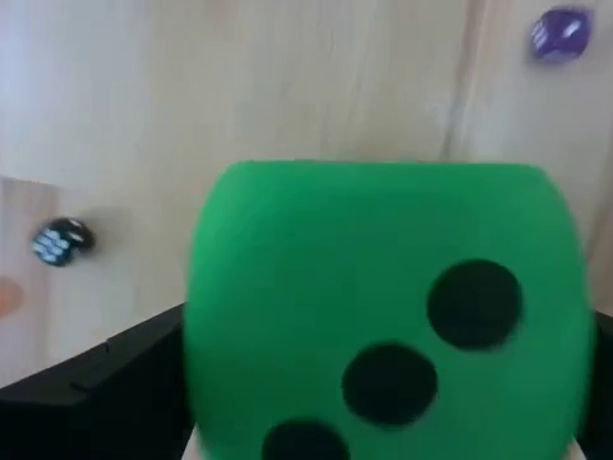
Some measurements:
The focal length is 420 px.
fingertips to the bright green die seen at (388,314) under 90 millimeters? yes
